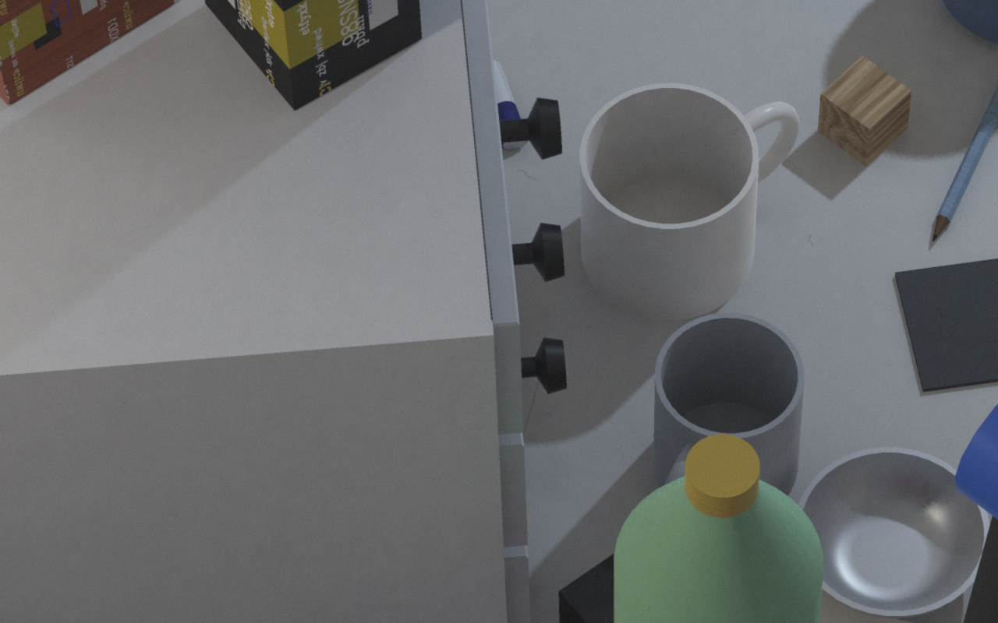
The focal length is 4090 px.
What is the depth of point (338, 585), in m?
1.859
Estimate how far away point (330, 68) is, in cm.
175.3
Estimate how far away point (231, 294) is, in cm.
171.0
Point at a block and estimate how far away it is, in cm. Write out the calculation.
Location: (864, 110)
Edge pixels: (838, 146), (889, 75)
Size in pixels = √((889 − 838)² + (146 − 75)²) = 87 px
True size ≈ 4.6 cm
Distance from the camera = focal length × true size / size in pixels = 4090 × 4.6 / 87 = 216.3 cm
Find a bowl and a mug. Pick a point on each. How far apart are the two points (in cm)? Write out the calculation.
Bowl: pixel (894, 532), depth ≈ 198.3 cm
Mug: pixel (729, 395), depth ≈ 202.0 cm
Difference in the image plane ≈ 10.2 cm
Depth difference = 202.0 − 198.3 = 3.7 cm
Distance = √(difference in the image plane² + depth difference²) = √(10.2² + 3.7²) = 10.9 cm
